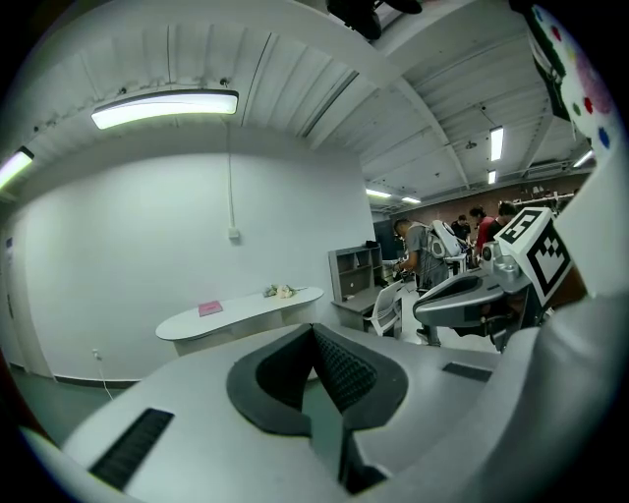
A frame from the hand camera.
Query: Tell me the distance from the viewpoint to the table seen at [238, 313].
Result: The depth of the table seen at [238, 313] is 0.84 m.
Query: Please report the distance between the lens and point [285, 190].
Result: In this image, the depth of point [285, 190] is roughly 1.53 m.
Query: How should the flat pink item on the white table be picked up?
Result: Grip it gently by an edge.
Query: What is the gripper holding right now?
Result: The gripper isn't holding anything; there is nothing between its black fingers.
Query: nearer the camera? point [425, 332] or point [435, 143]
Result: In the comparison between point [425, 332] and point [435, 143], the closer to the camera is point [425, 332].
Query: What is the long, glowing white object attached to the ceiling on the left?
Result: It is a ceiling light fixture.
